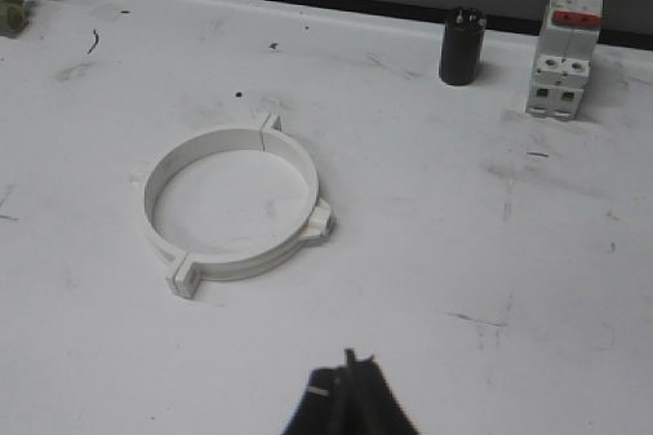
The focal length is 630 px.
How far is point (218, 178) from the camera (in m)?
0.455
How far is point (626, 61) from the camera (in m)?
0.509
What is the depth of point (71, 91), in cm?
51.6
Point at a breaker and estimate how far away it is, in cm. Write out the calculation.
Location: (571, 23)
Edge pixels: (537, 48), (590, 61)
Size in the image = sqrt((590 - 537)^2 + (61 - 48)^2) = 55 px
Real size: about 3.7 cm
Depth = focal length * real size / size in the image = 630 * 3.7 / 55 = 42.4 cm
